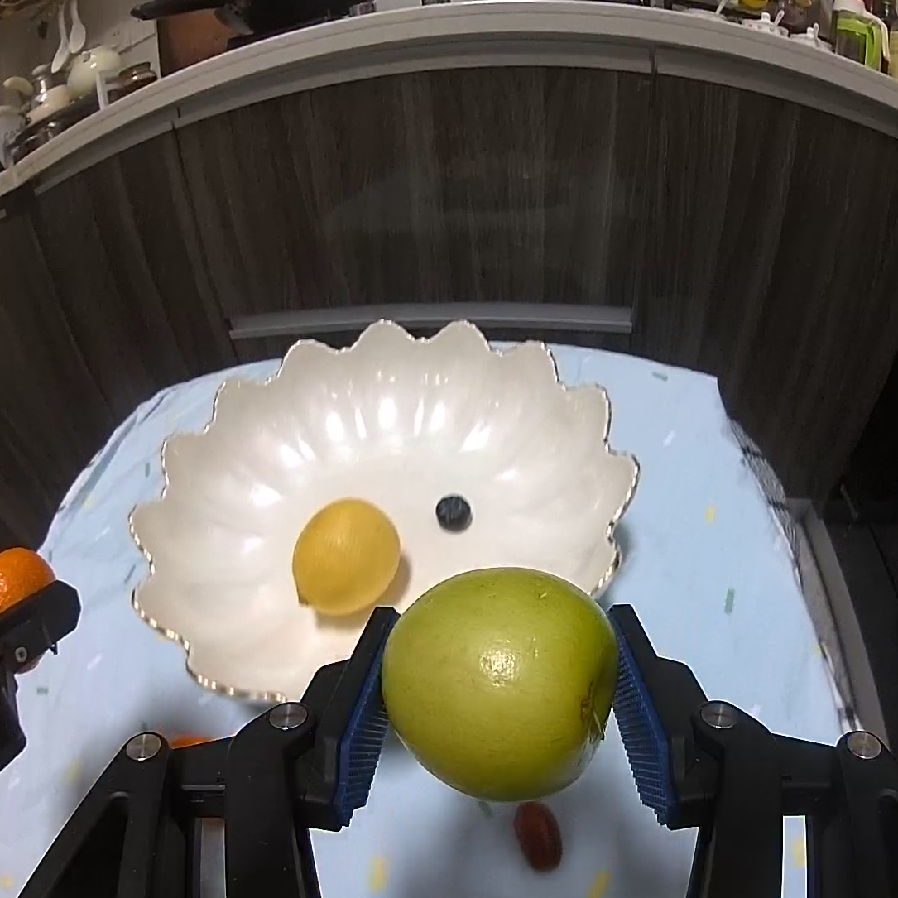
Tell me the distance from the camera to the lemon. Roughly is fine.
Approximately 23 centimetres.
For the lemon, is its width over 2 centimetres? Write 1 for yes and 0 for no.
1
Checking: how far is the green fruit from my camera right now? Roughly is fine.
Approximately 8 centimetres.
